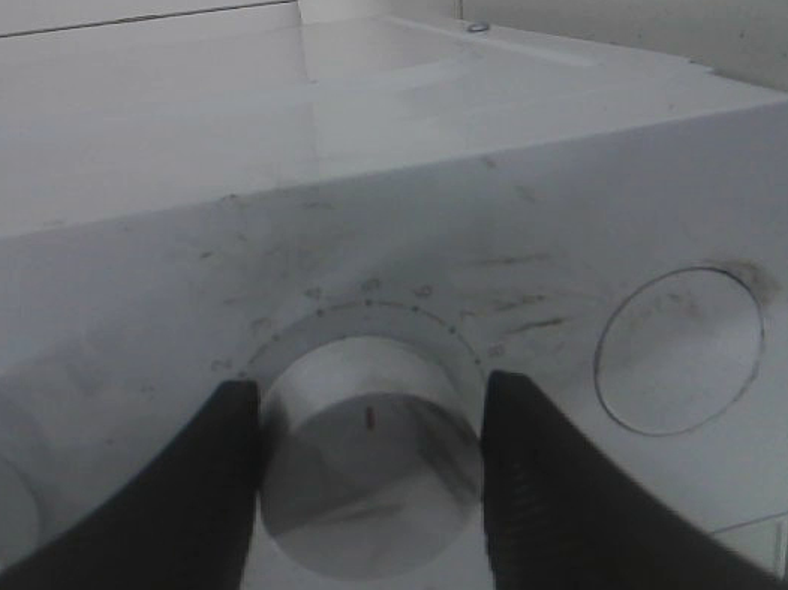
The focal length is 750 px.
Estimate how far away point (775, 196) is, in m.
0.138
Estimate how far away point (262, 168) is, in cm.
12.9
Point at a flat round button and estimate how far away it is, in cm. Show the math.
Pixel: (677, 352)
Edge pixels: (597, 393), (760, 311)
Apparent size = √((760 − 597)² + (393 − 311)²) = 182 px
Real size ≈ 3.5 cm
Distance = focal length × real size ÷ apparent size = 750 × 3.5 ÷ 182 = 14.4 cm
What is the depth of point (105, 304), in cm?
11.8
